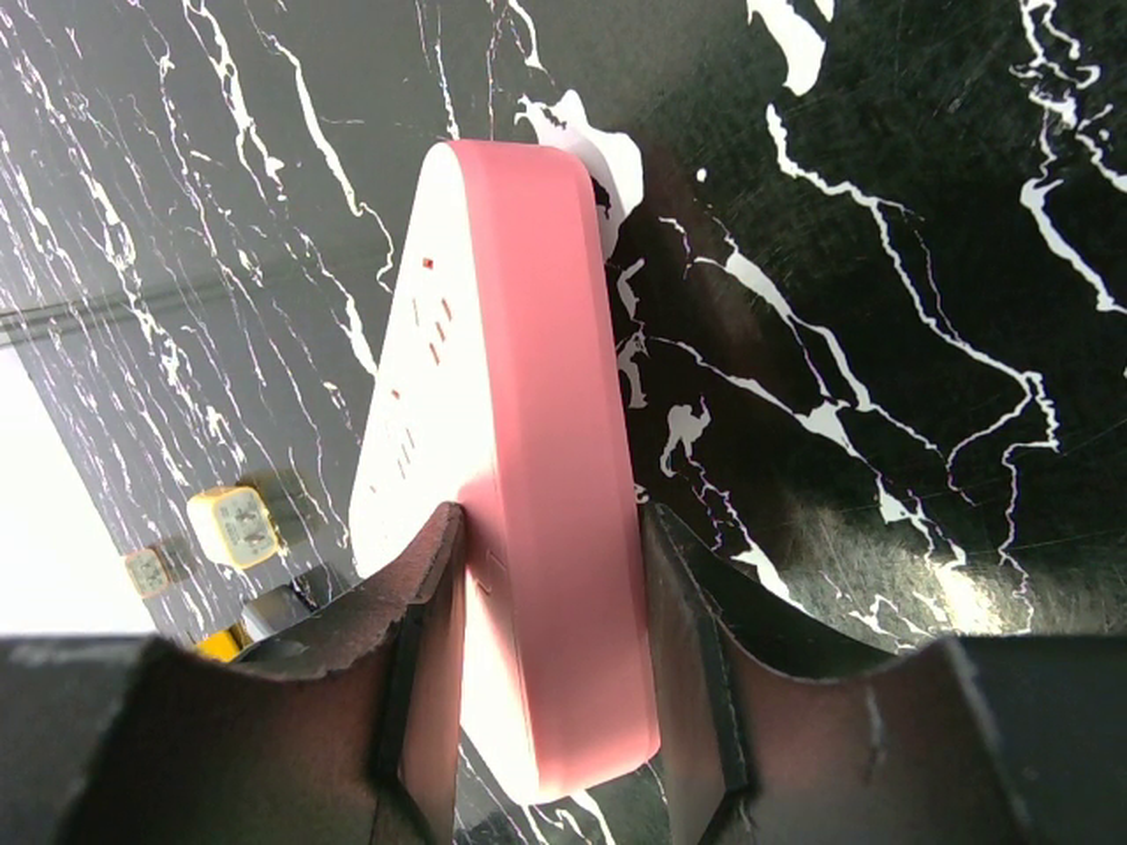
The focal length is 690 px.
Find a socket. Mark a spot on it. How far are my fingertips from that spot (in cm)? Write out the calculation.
Where the fingertips would meet: pixel (562, 520), depth ≈ 14.9 cm
Socket: pixel (495, 418), depth ≈ 12.6 cm
Forward = object depth − fingertip depth = 12.6 − 14.9 = -2.3 cm
Right of the fingertips ≈ -1.2 cm
Down from the fingertips ≈ -2.2 cm
Straight-line distance = √(forward² + right² + down²) = √((-2.3)² + (-1.2)² + (-2.2)²) = 3.4 cm
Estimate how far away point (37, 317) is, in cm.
62.8
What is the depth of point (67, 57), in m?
0.345
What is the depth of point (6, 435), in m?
0.792
